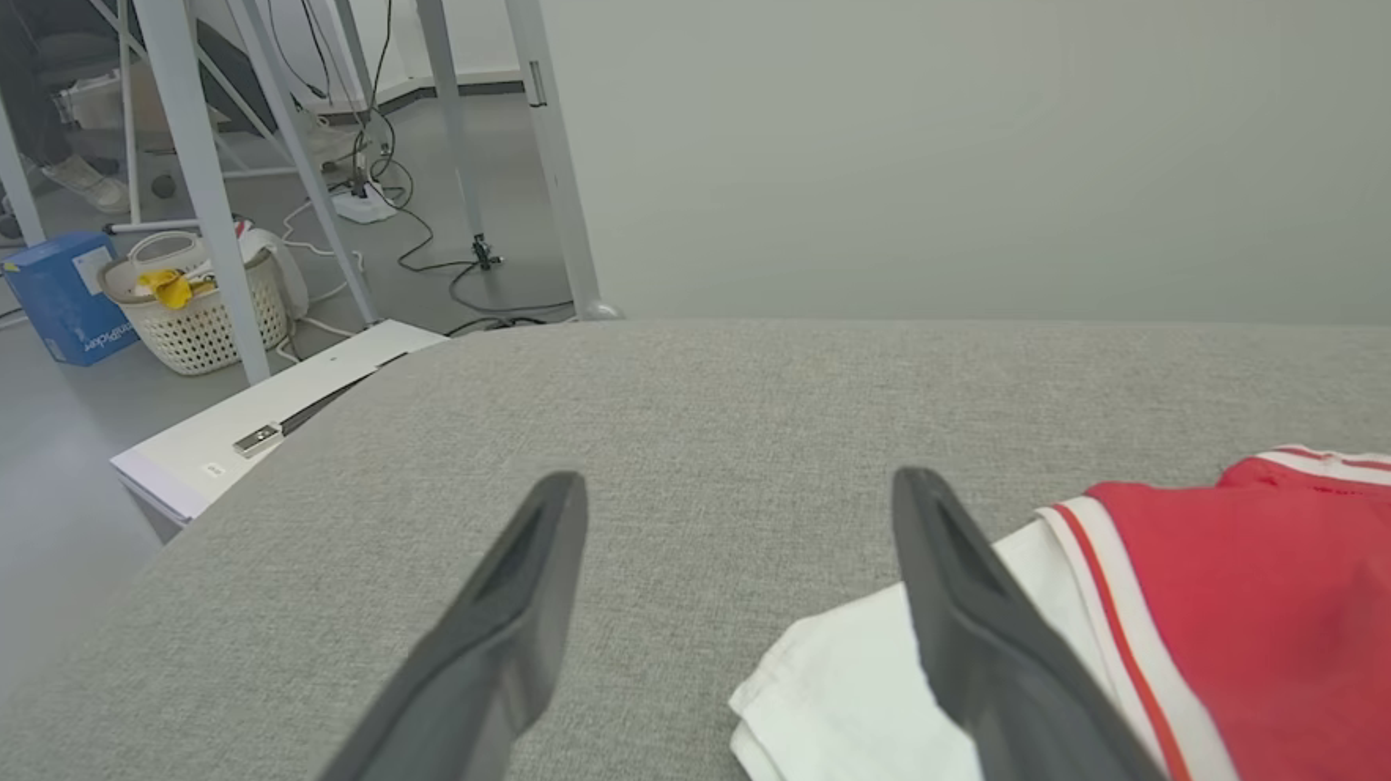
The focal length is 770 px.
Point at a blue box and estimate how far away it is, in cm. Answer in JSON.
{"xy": [84, 328], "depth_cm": 121.7}
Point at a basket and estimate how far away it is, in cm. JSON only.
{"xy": [188, 336], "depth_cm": 111.8}
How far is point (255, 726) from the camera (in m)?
0.214
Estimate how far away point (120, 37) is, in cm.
165.1
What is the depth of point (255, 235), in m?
1.207
